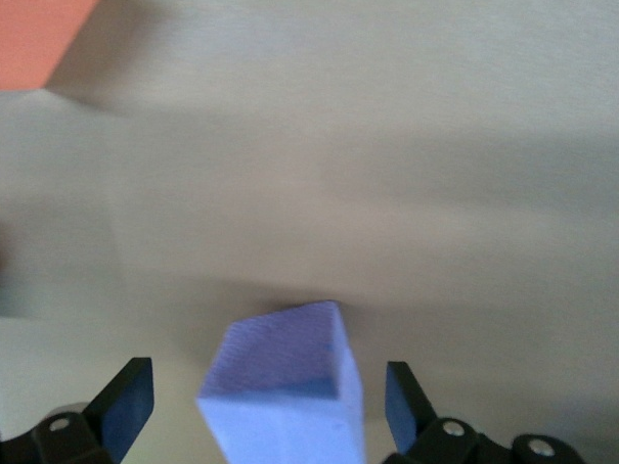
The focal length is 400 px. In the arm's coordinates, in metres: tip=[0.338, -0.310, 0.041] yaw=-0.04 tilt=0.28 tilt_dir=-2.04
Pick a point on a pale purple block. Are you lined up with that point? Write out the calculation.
Pale purple block: at (286, 390)
Spot straight below the gripper: (269, 381)
Offset right in the image ≈ 0.008 m
Offset up in the image ≈ 0.001 m
Image right, in the arm's axes = (cos(yaw), sin(yaw)) = (cos(-0.04), sin(-0.04)) = (0.999, -0.040)
Image up, in the arm's axes = (-sin(yaw), cos(yaw)) = (0.040, 0.999)
Move = offset right × image right + offset up × image up = 0.008 × (0.999, -0.040) + 0.001 × (0.040, 0.999) = (0.008, 0.001) m
New position = tip + move = (0.338, -0.310) + (0.008, 0.001) = (0.346, -0.309) m
Distance to move = √(0.008² + 0.001²) = 0.008 m
Lined up (within 0.02 m)? 0.008 < 0.02, so yes
